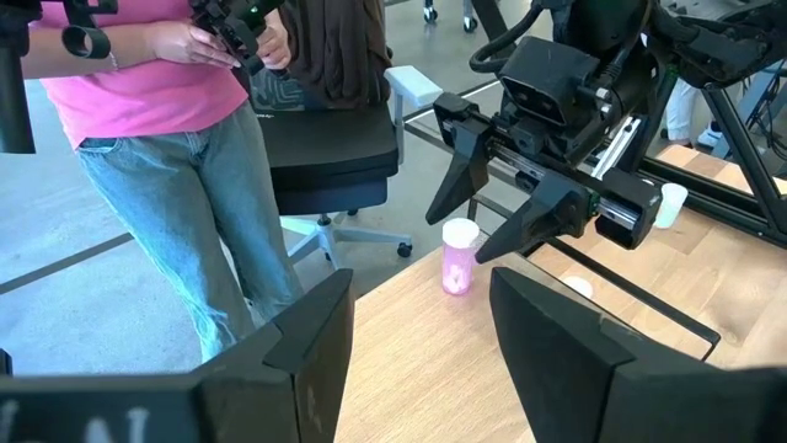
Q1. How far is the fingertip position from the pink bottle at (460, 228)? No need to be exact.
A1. ~19 centimeters

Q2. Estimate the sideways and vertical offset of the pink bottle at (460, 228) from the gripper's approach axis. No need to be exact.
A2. 4 centimeters to the right; 5 centimeters down

